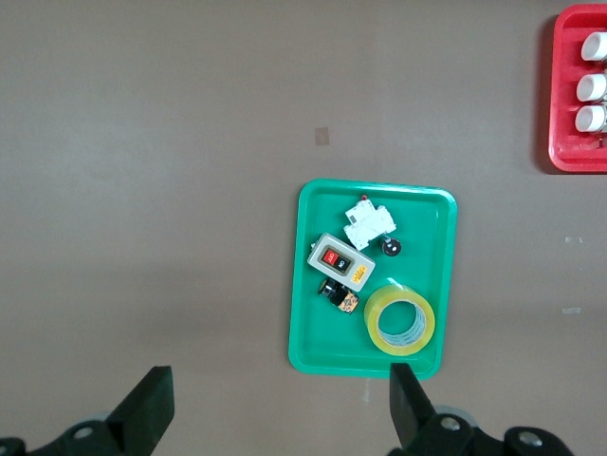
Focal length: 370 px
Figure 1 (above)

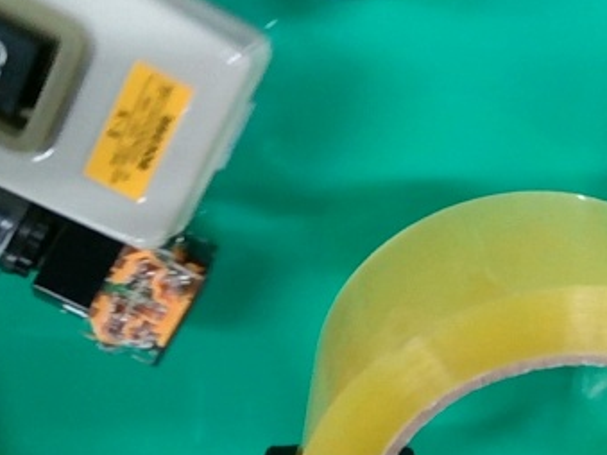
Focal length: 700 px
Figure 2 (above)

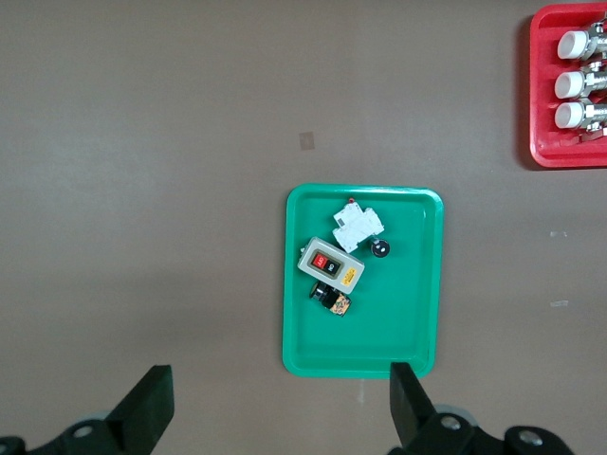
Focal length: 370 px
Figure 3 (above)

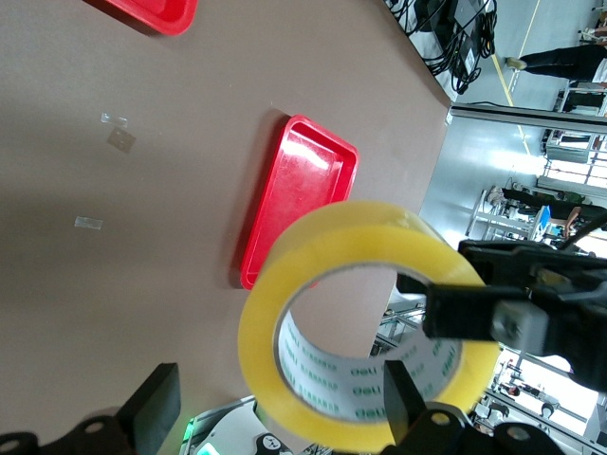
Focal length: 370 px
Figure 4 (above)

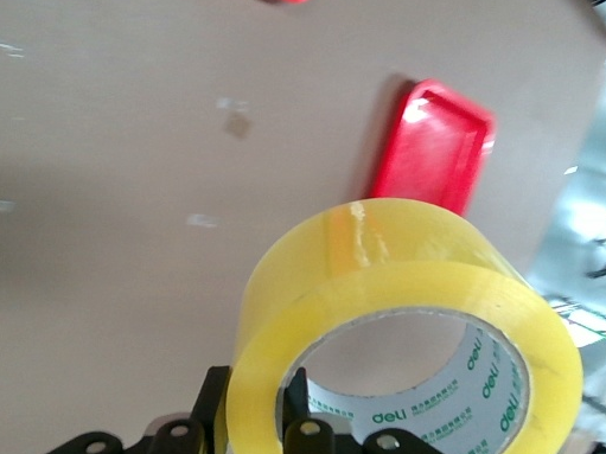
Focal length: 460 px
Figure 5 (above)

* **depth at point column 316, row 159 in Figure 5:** 60.6 cm
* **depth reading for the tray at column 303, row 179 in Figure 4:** 77.0 cm
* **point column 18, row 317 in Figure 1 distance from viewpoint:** 65.1 cm
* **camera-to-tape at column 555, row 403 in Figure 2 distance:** 23.4 cm
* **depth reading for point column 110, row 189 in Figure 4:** 47.2 cm
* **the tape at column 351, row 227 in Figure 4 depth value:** 18.6 cm
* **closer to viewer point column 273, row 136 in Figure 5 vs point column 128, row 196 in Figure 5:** point column 128, row 196 in Figure 5
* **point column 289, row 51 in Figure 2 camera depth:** 20.1 cm
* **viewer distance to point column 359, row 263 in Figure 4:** 19.0 cm
